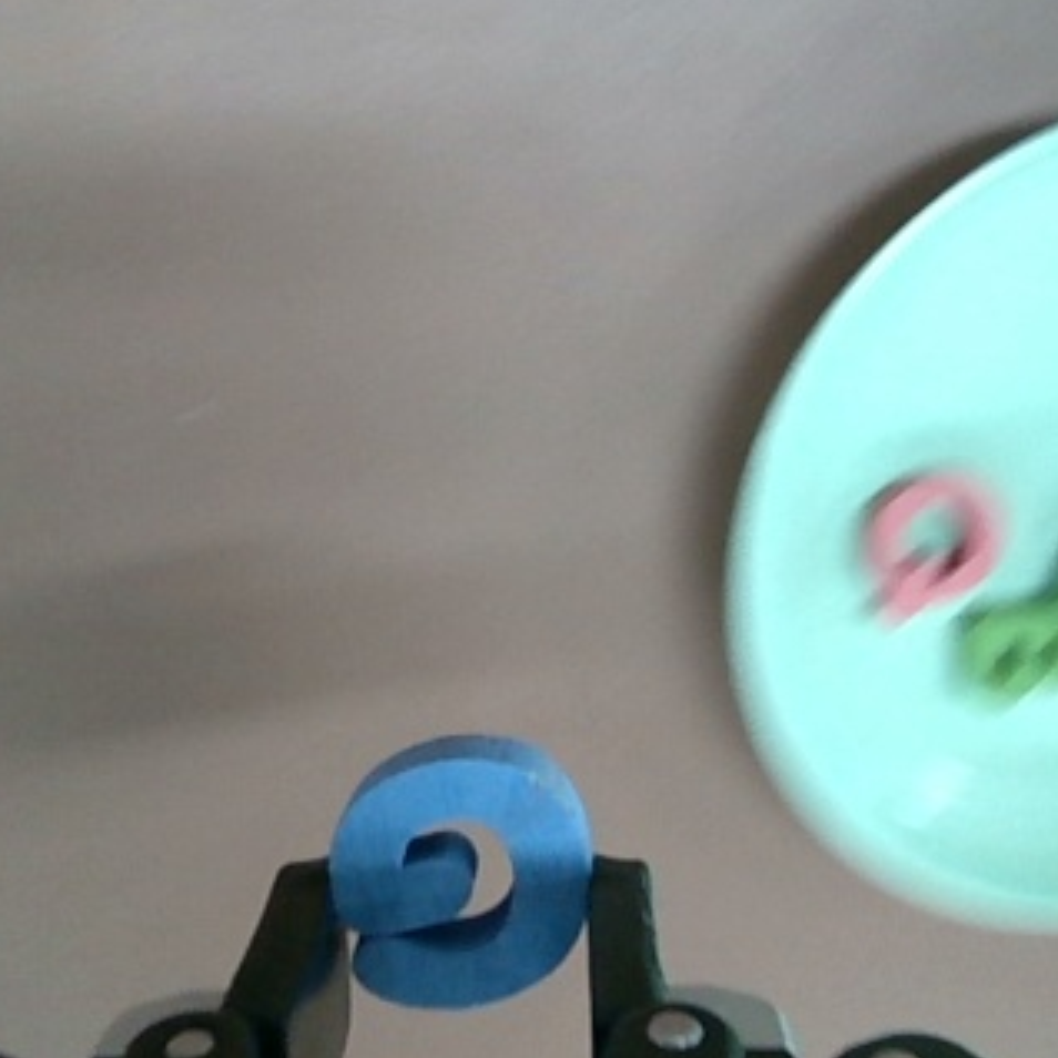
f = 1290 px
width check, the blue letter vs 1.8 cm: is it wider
Yes

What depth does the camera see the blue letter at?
14.9 cm

